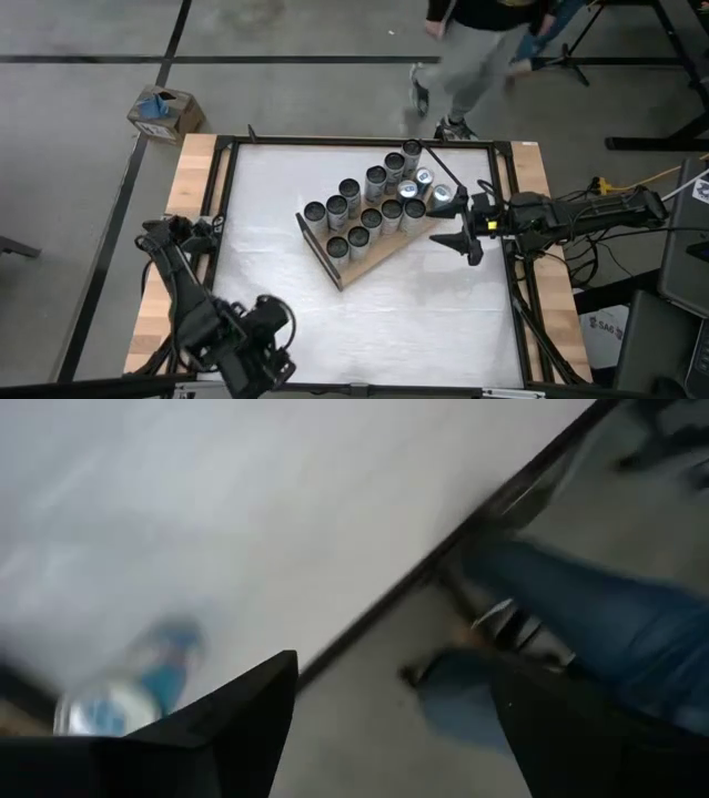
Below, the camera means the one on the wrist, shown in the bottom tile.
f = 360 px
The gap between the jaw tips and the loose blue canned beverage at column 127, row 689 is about 190 millimeters.
